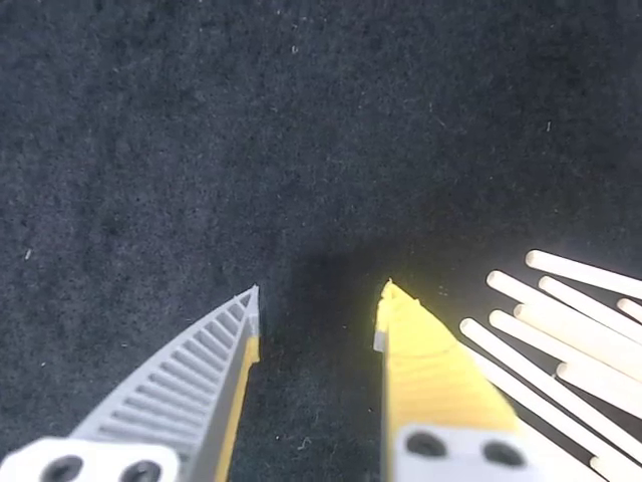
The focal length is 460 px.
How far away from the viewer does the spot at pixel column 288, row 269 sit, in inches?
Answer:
5.6 inches
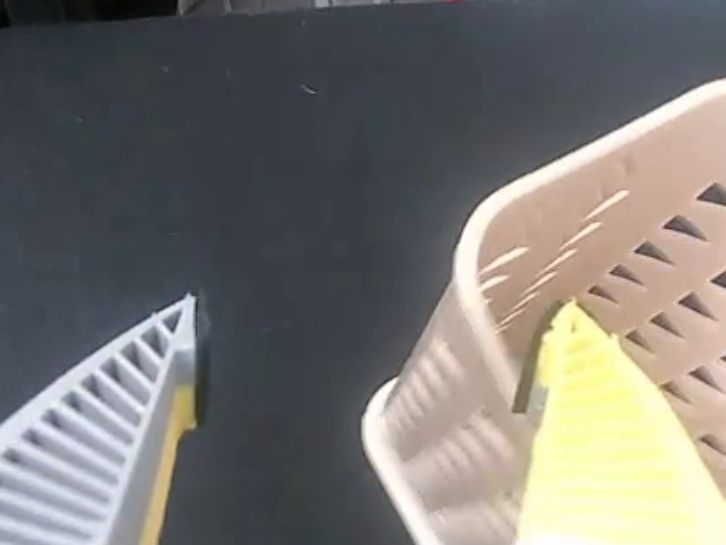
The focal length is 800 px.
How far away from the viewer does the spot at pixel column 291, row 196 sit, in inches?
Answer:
12.2 inches
